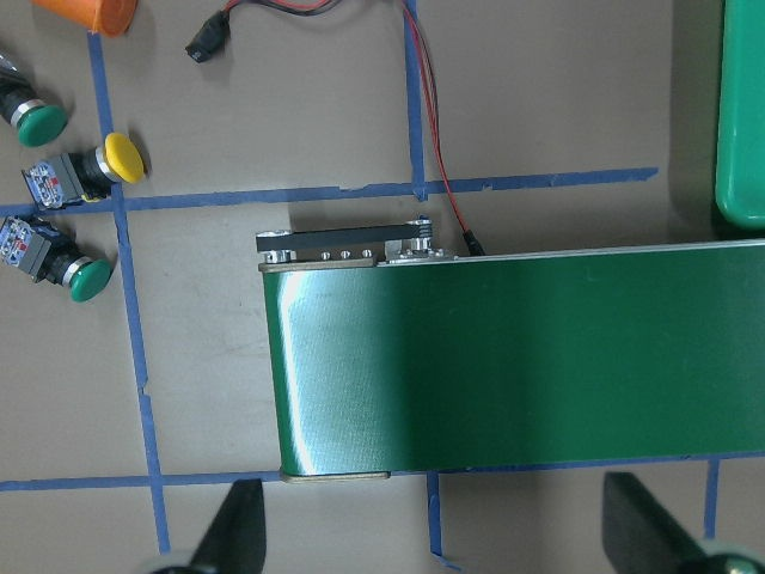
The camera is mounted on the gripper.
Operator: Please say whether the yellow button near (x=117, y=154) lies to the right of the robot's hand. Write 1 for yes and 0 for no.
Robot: 0
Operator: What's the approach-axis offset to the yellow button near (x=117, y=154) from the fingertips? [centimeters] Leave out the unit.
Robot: 26.1
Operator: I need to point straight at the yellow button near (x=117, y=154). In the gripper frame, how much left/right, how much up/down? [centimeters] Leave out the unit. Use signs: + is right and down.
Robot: -21.2, -12.7
